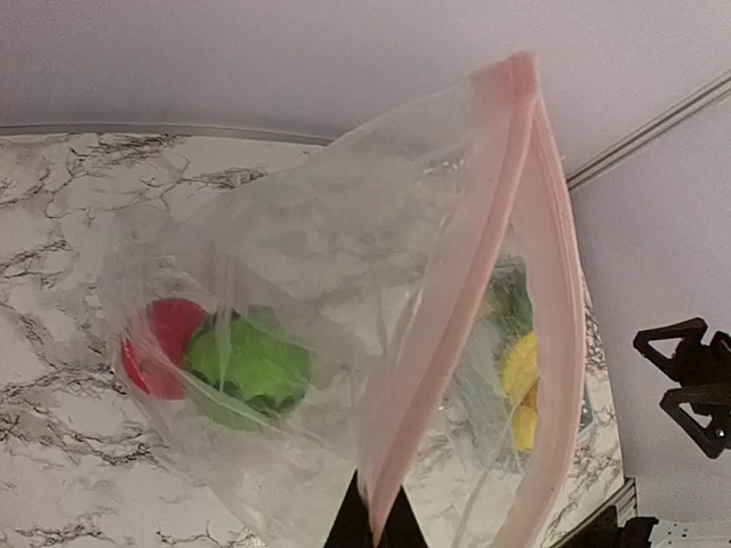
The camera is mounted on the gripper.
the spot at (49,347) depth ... 30.1 centimeters
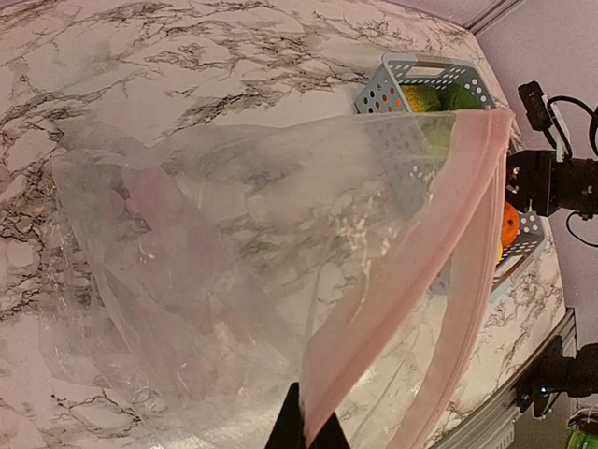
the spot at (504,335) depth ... 41.7 centimeters
